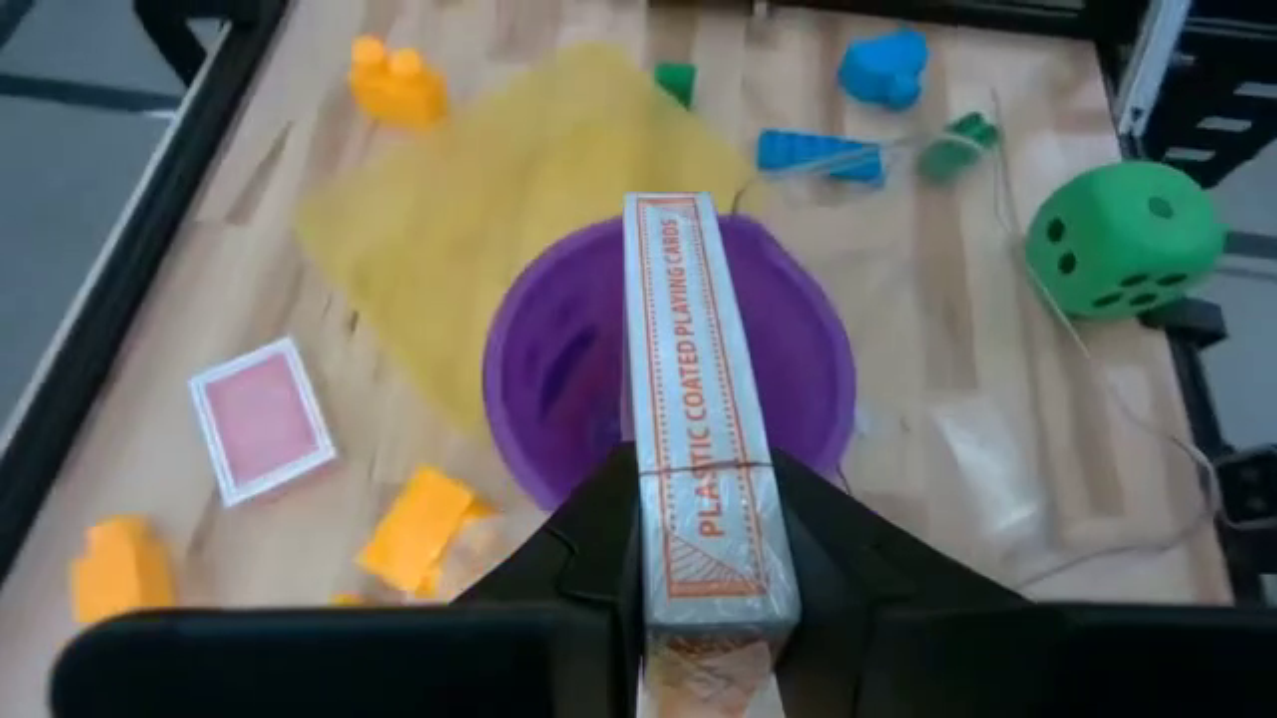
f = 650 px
Which is closest to the camera between the long orange-and-white playing-card box seen at (689, 401) and the loose pink-backed card seen at (260, 415)?
long orange-and-white playing-card box
Would the loose pink-backed card seen at (260, 415) go between two walls 10cm apart? True or false?
true
Where along the depth axis is the purple round cup seen at (577, 379), counting from the camera? Give it in centimetres. Number only.
38.8
Find the real distance, not the image one, between the purple round cup seen at (577, 379) and the long orange-and-white playing-card box seen at (689, 401). Give it in centimetres. Number only.
29.4
